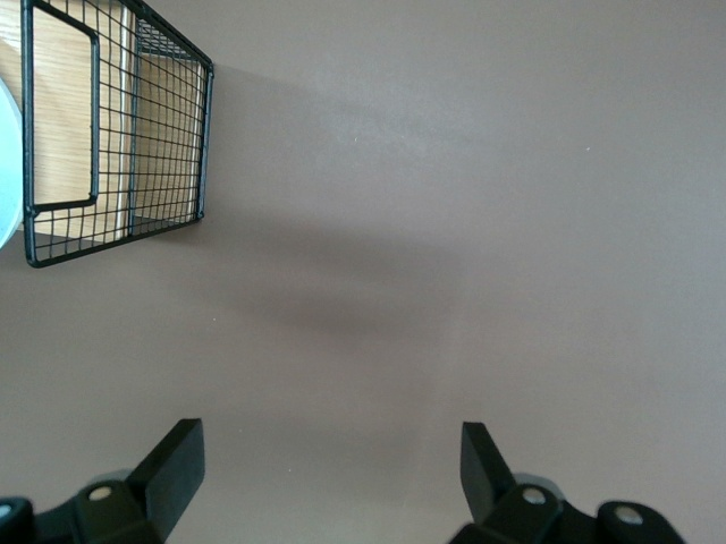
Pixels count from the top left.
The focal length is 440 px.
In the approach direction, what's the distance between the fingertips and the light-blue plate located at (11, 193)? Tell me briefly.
Approx. 13.8cm.
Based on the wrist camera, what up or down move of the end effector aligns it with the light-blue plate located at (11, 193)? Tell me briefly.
It's 9.8cm up.
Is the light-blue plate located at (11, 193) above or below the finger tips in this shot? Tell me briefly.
In the shot, the light-blue plate located at (11, 193) is above the finger tips.
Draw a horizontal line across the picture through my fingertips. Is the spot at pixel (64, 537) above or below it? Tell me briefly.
In the picture, the spot at pixel (64, 537) is below the fingertips.
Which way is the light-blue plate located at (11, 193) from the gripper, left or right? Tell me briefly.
Left!
